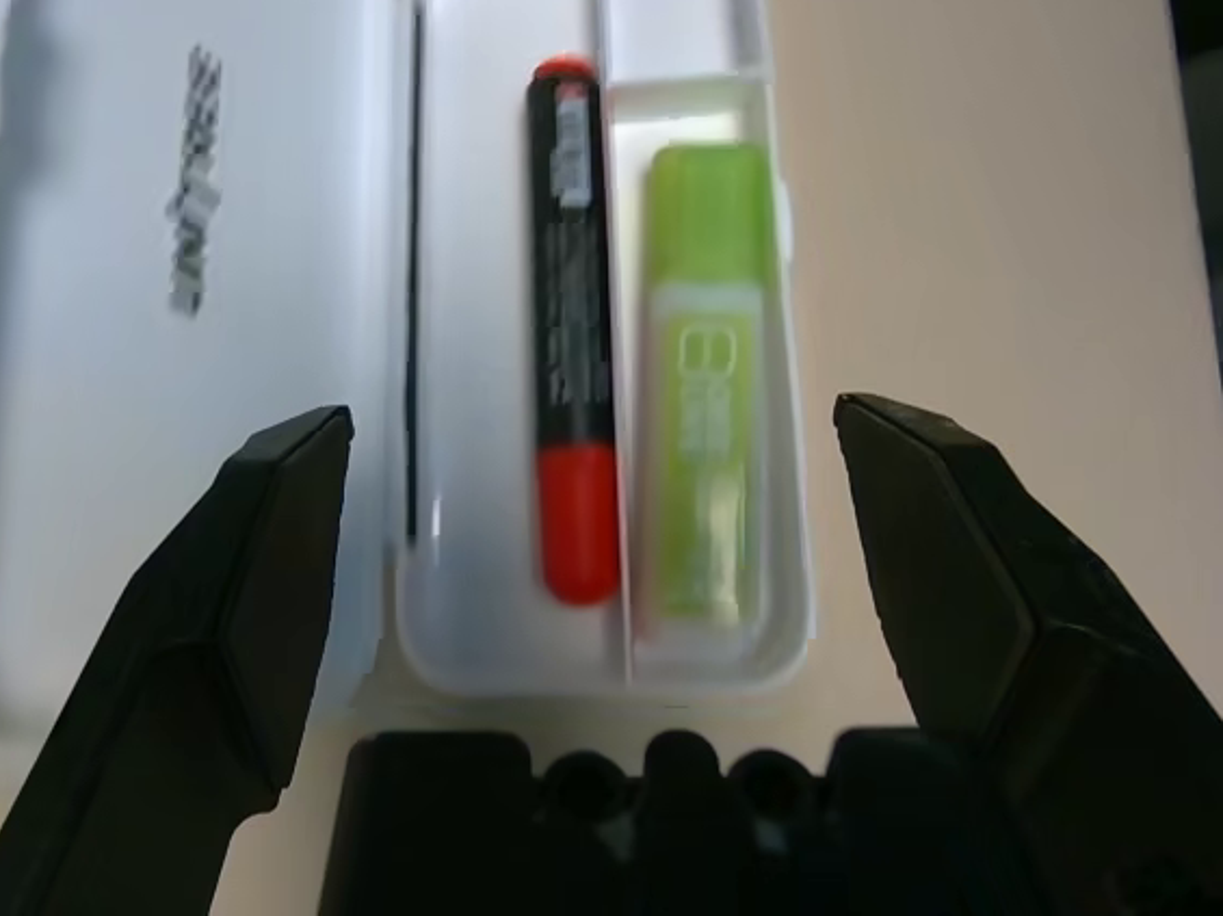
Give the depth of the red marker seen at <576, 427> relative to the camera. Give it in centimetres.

The range from the camera to the red marker seen at <576, 427> is 18.2 centimetres.

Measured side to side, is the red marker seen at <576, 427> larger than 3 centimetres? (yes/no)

No

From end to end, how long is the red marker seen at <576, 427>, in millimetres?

At its longest, the red marker seen at <576, 427> measures roughly 125 millimetres.

